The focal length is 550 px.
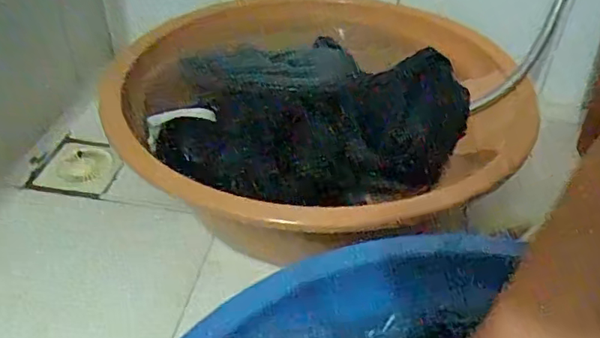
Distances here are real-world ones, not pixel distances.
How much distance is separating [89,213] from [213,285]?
0.629 ft

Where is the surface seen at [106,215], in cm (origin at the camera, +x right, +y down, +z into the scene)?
(-24.0, 5.7, 68.5)

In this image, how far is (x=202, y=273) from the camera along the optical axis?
63.2 centimetres

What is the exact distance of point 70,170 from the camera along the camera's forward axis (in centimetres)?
77.1

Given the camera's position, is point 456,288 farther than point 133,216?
No

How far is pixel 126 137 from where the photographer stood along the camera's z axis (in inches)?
22.47

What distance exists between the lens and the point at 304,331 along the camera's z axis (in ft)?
1.318

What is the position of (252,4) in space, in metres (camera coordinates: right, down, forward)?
(-0.072, -0.247, 0.834)

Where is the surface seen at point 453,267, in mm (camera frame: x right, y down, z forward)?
(119, 76, 431)

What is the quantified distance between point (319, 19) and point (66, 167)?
444 millimetres

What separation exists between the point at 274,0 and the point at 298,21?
0.209ft

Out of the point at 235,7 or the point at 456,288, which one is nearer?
the point at 456,288

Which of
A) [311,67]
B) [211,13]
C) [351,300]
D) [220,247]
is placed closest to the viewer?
[351,300]

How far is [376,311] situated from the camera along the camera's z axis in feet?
1.361

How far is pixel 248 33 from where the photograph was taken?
34.74 inches

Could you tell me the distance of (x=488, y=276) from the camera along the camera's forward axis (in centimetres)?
42.5

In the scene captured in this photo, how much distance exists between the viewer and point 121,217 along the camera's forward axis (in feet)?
2.219

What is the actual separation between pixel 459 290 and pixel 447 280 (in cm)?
1.1

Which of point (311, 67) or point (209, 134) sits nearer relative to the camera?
point (209, 134)

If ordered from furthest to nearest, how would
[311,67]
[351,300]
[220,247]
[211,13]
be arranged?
1. [211,13]
2. [311,67]
3. [220,247]
4. [351,300]

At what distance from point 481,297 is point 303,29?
60.3 cm

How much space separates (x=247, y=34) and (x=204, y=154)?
309 mm

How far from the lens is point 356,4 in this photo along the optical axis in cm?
88.4
